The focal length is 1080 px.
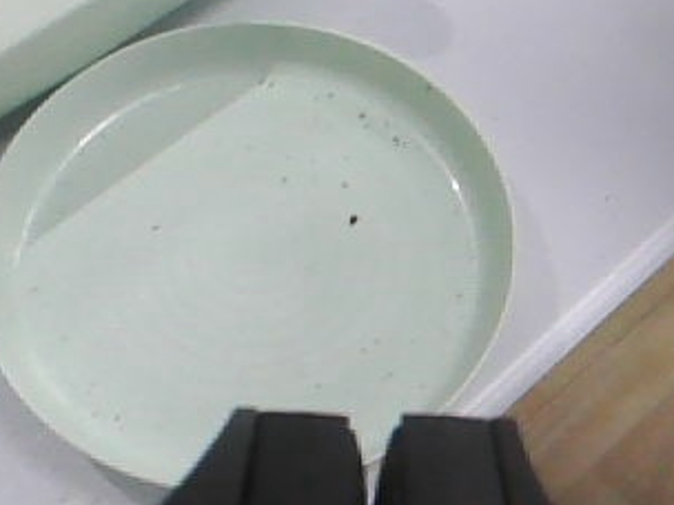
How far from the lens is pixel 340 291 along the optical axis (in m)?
0.38

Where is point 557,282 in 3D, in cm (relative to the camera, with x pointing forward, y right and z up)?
(38.5, 7.9, -1.1)

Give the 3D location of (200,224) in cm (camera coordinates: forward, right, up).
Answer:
(39.3, -4.9, 1.0)

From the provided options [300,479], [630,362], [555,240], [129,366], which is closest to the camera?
[300,479]

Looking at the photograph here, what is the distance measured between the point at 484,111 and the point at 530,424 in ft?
2.47

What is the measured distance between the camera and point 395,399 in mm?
362

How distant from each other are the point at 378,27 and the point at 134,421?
18.7cm

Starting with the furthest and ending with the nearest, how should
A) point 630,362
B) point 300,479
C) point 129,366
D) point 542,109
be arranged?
point 630,362
point 542,109
point 129,366
point 300,479

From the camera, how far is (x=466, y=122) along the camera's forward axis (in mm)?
394

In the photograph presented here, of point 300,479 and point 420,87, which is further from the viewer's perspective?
point 420,87

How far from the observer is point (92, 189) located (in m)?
0.40

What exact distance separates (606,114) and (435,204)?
82 mm

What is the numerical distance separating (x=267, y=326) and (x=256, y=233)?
0.04 metres

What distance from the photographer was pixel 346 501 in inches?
3.86

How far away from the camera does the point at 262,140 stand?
409 millimetres

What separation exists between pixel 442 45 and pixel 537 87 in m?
0.04

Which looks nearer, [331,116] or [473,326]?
[473,326]

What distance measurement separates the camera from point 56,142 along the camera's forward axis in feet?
1.31

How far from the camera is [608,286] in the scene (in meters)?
0.39

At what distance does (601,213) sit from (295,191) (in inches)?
4.46

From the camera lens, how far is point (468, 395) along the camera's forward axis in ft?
1.20

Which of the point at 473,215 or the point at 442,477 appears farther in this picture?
the point at 473,215

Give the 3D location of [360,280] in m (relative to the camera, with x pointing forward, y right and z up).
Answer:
(0.383, 0.008, -0.010)
